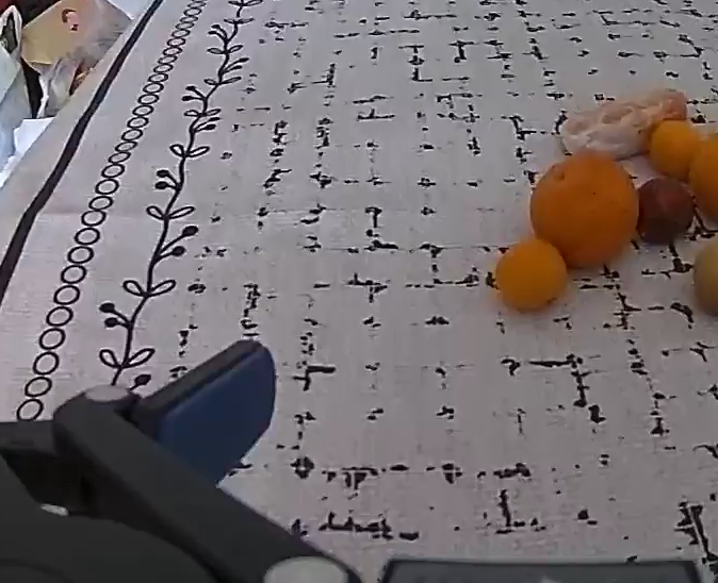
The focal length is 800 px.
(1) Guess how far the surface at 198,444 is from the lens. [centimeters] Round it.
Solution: ~11 cm.
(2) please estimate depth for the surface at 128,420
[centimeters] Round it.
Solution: ~10 cm.
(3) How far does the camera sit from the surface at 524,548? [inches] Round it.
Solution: ~8 in.
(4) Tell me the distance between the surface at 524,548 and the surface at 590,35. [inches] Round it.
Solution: ~12 in.
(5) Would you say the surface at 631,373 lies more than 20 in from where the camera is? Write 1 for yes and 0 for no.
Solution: 0
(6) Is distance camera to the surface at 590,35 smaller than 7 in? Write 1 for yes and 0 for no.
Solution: 0
